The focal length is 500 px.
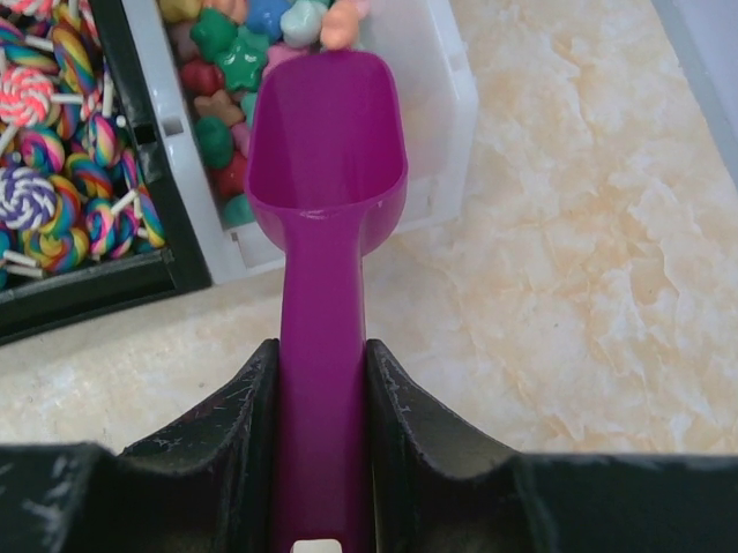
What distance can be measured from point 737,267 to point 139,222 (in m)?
0.344

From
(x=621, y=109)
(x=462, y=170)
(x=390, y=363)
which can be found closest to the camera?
(x=390, y=363)

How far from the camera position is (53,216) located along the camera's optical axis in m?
0.203

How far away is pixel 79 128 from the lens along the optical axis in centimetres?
21.9

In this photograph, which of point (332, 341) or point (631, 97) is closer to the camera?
point (332, 341)

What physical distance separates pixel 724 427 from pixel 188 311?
1.050 ft

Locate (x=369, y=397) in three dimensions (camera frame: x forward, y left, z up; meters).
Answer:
(0.119, 0.000, -0.029)

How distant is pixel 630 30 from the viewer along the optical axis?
1.005 feet

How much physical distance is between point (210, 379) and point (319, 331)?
14.3cm

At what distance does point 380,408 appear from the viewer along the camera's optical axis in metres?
0.100

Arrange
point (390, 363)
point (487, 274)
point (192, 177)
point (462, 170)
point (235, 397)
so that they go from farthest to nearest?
point (487, 274), point (462, 170), point (192, 177), point (390, 363), point (235, 397)

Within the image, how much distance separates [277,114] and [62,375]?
0.163 m

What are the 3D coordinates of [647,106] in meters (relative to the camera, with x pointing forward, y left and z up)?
(0.307, -0.166, 0.101)

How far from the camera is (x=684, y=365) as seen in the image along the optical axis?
30.6 centimetres

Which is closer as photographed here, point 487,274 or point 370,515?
point 370,515

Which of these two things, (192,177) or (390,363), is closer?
(390,363)

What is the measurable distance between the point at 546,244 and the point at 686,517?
0.891 ft

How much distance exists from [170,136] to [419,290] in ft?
0.495

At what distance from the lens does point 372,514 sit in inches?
4.16

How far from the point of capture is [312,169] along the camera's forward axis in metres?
0.190

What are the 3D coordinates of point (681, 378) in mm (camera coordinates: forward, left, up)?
(305, -185, -61)

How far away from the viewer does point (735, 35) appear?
0.304 metres

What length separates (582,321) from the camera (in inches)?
11.51
